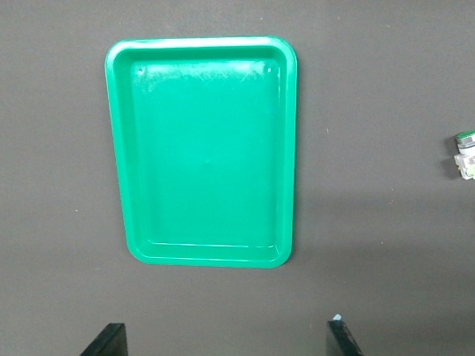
To pick up the green tray, how wide is it across? Report lengths in inches. Roughly 10.4 in.
Quick one: depth of the green tray? Report lengths in inches. Roughly 20.5 in.
